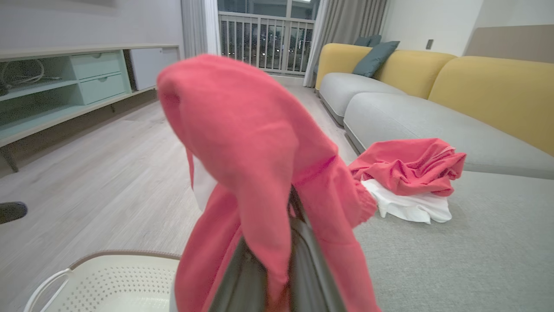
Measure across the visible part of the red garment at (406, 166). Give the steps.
Actual size ≈ 10.1 cm
Edges: (406, 195), (407, 139)
Size in pixels = √((407 - 406)² + (195 - 139)²) = 56 px
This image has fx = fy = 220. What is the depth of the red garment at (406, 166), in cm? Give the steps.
Distance = focal length × actual size / size in pixels = 220 × 10.1 / 56 = 39.7 cm
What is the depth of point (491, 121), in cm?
114.4
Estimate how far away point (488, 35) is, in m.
1.646
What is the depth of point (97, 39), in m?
1.767
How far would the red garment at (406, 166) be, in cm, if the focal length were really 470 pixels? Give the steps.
Distance = focal length × actual size / size in pixels = 470 × 10.1 / 56 = 84.8 cm
